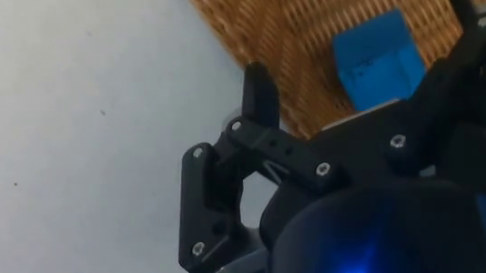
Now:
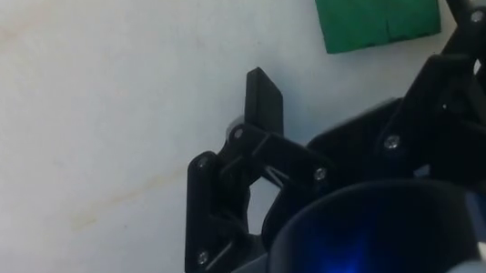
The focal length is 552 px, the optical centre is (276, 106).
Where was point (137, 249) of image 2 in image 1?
out of view
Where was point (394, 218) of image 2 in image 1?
on the gripper
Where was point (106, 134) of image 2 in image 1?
out of view
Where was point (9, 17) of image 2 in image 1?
out of view
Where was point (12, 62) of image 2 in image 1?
out of view
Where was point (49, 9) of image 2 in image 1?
out of view
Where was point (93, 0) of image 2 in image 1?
out of view
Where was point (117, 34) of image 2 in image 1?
out of view
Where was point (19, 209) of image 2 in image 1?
out of view
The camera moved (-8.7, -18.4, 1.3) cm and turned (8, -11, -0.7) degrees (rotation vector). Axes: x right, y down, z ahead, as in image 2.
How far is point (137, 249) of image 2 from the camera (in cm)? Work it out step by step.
In image 1: out of view, so can't triangulate
Estimated depth ≈ 37.7 cm
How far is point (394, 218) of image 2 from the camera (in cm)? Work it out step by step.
In image 1: it moves with the camera, so can't triangulate
Estimated depth ≈ 11.4 cm
